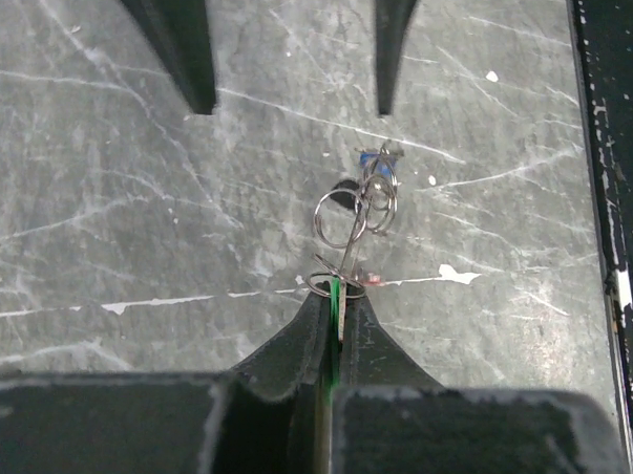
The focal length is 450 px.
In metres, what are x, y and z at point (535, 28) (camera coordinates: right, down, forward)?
(0.194, -0.185, 0.382)

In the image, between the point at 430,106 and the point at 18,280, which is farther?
the point at 18,280

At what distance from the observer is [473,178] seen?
1.244ft

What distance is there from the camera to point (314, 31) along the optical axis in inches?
16.19

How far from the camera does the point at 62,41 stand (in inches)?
17.58

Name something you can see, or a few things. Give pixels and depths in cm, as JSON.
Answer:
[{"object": "green-tagged key", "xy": [336, 297], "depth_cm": 12.6}]

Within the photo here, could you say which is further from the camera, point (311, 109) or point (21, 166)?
point (21, 166)

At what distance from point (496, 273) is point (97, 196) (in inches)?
14.13

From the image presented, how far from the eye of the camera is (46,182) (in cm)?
43.6

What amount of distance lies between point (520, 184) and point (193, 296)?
0.299 metres

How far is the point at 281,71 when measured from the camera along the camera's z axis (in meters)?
0.412

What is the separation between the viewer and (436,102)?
0.389m

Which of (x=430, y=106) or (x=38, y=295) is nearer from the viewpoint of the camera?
(x=430, y=106)

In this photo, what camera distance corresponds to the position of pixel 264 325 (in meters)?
0.395

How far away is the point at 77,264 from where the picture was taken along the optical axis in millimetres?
425

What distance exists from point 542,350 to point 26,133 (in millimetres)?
499

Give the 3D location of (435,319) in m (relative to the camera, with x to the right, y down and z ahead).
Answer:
(0.101, 0.069, 0.374)

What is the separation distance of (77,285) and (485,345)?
0.360 meters
